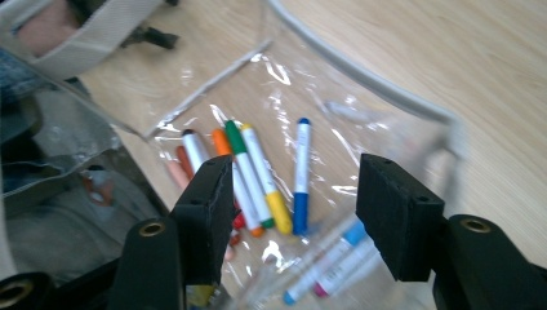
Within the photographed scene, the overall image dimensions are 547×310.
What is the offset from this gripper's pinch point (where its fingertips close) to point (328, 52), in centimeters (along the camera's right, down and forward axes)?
(1.7, -5.4, 1.7)

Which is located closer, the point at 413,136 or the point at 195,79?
the point at 413,136

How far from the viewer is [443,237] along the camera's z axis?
0.067 metres

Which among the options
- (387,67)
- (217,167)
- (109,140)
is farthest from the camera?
(109,140)

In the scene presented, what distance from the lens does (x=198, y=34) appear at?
393 millimetres

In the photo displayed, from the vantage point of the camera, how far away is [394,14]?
369 millimetres

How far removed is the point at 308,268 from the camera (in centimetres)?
29.3

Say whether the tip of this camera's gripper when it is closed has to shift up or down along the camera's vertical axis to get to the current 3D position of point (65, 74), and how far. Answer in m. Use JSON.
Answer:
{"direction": "up", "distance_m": 0.065}

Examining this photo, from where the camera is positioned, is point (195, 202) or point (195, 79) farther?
point (195, 79)

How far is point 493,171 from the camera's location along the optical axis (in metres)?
0.305

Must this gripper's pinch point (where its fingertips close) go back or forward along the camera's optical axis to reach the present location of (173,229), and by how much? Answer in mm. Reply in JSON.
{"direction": "back", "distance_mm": 48}

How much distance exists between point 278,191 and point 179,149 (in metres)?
0.128

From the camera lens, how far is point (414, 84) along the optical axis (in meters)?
0.340

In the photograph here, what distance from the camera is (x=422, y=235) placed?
7.0cm

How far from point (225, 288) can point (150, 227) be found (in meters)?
0.268

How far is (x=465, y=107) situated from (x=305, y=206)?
0.222 metres

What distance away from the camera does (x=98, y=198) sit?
1.240 ft

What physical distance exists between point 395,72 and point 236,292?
12.49 inches

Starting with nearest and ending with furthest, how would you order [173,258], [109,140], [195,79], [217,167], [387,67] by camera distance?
[173,258] < [217,167] < [387,67] < [195,79] < [109,140]

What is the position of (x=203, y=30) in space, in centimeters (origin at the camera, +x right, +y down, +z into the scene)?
(-9.8, -17.6, 39.4)

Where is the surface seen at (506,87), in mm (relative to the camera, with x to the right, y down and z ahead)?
(275, -80, 327)

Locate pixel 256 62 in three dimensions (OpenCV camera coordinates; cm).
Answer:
(-2.2, -12.2, 37.1)

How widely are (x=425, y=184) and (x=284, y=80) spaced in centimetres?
20.6

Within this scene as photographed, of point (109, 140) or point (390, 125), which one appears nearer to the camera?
point (390, 125)

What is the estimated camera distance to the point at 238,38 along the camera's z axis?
384mm

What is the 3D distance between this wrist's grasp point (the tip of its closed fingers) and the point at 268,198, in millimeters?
198

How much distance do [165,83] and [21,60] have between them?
8.05 inches
